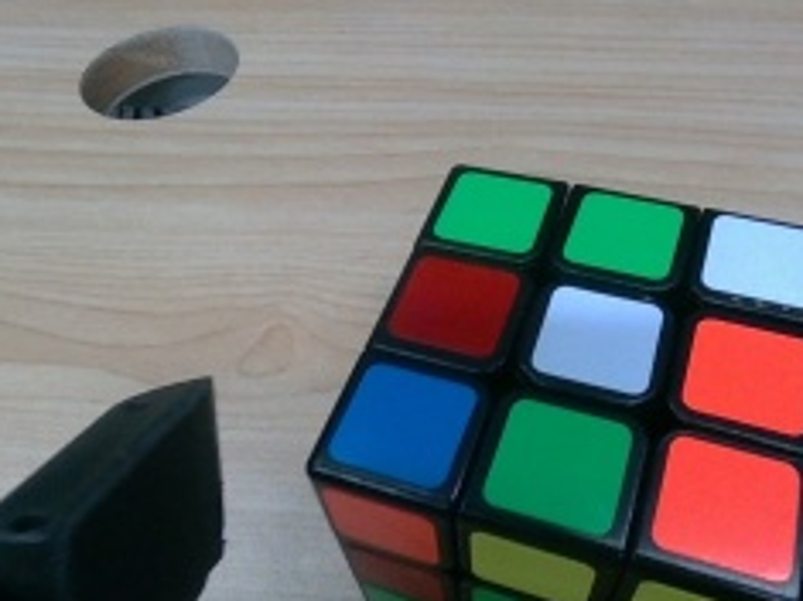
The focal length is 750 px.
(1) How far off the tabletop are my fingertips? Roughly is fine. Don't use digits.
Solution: Three centimetres
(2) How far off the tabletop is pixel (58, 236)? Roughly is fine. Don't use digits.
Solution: Zero centimetres
